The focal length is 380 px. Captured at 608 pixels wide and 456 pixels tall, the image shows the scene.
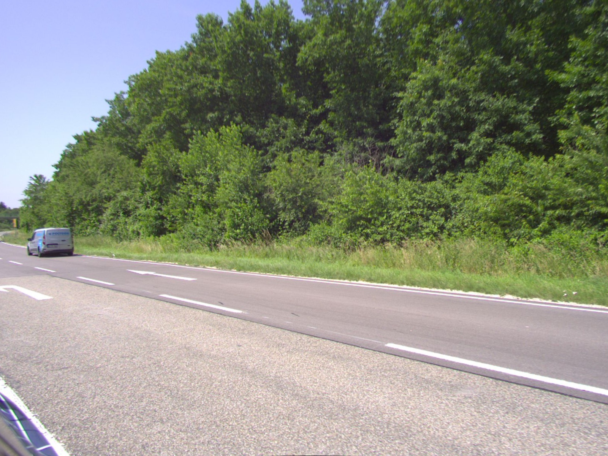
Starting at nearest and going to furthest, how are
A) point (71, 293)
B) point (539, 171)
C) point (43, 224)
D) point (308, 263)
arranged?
point (71, 293) → point (539, 171) → point (308, 263) → point (43, 224)

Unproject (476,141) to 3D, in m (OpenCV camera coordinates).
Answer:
(9.31, -4.53, 20.18)

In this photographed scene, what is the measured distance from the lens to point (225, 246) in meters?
21.7

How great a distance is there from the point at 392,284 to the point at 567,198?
256 inches

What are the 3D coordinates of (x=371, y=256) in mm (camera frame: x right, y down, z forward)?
(2345, 966, 13088)

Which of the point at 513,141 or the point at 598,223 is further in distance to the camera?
the point at 513,141

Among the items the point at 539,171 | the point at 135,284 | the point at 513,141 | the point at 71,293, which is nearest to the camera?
the point at 71,293

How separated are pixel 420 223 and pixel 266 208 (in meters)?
9.07

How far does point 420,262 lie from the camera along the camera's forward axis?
466 inches

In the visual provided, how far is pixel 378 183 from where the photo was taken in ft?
61.8

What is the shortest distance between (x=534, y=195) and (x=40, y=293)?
14.6 metres

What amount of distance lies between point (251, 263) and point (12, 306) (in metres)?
8.19

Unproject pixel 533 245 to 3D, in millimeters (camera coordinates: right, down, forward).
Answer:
(6414, 473, 10431)

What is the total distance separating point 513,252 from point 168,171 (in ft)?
73.7

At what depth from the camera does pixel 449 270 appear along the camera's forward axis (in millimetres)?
10415

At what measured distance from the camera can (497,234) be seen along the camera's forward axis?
12.5 meters

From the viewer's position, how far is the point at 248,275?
1271 cm

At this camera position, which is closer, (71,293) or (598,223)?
(71,293)

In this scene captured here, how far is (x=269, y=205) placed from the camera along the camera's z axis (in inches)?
853

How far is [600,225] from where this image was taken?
36.2 ft

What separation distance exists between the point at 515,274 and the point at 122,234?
3204cm

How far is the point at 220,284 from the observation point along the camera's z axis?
10.9 metres

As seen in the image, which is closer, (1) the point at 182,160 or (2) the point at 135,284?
(2) the point at 135,284
